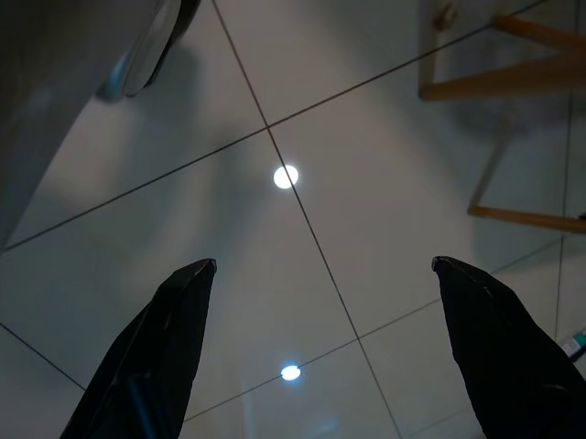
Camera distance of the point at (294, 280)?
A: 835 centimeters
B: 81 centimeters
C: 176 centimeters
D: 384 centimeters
B
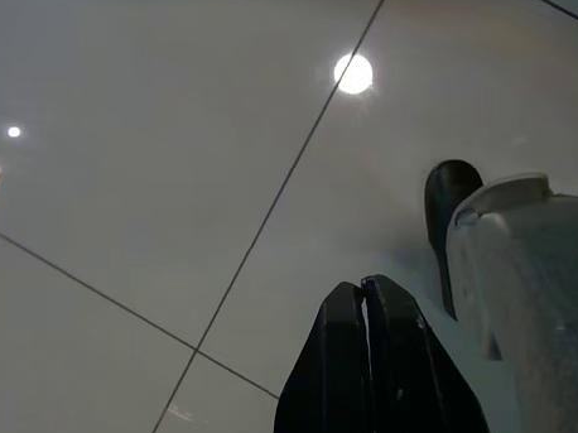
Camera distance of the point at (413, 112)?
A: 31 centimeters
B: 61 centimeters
B
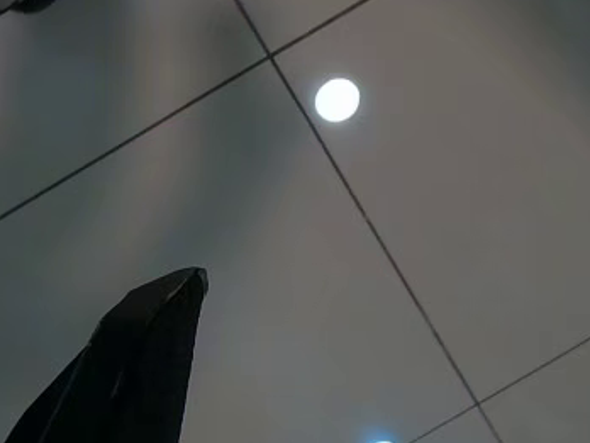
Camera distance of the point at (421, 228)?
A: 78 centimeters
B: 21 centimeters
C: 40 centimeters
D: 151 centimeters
A
